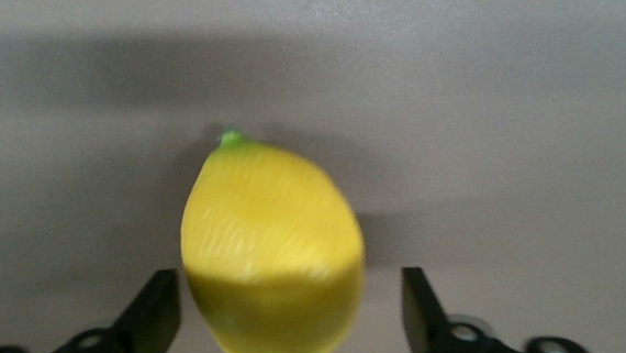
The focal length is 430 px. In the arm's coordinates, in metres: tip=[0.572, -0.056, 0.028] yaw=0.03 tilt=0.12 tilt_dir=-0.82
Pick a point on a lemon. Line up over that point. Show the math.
Lemon: pixel (274, 253)
Going straight down, the gripper lands at: (290, 278)
Offset right in the picture: about -0.005 m
Offset up in the picture: about 0.028 m
Picture right, in the arm's axes = (cos(yaw), sin(yaw)) = (cos(0.03), sin(0.03)) = (1.000, 0.030)
Picture up, in the arm's axes = (-sin(yaw), cos(yaw)) = (-0.030, 1.000)
Move = offset right * picture right + offset up * picture up = -0.005 * (1.000, 0.030) + 0.028 * (-0.030, 1.000) = (-0.006, 0.028) m
New position = tip + move = (0.572, -0.056) + (-0.006, 0.028) = (0.566, -0.028) m
Length of the move = sqrt((-0.006)^2 + 0.028^2) = 0.029 m
Lined up to begin with (within 0.02 m)? 0.029 >= 0.02, so no
